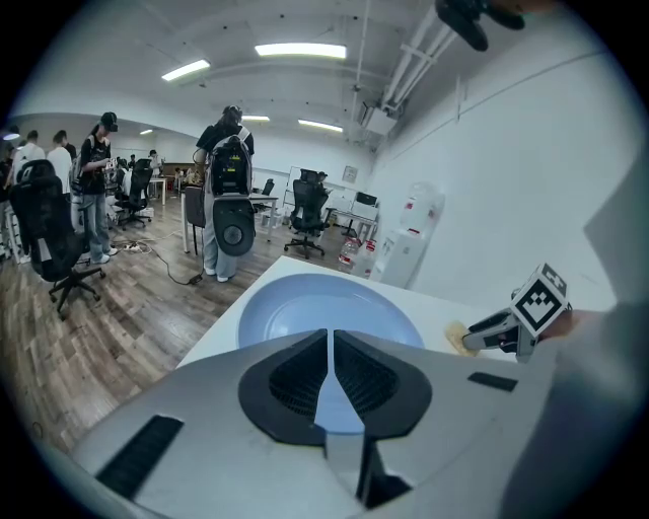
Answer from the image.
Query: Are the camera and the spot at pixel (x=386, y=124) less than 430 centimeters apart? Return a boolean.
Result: True
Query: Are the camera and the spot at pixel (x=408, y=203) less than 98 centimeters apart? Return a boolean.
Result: False
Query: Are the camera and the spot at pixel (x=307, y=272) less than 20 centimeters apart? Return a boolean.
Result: False
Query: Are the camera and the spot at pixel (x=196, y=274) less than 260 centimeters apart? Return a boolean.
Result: True
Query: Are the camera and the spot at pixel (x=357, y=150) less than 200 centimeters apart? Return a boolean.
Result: False
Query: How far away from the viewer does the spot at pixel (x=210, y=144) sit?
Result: Roughly 78.8 centimeters.
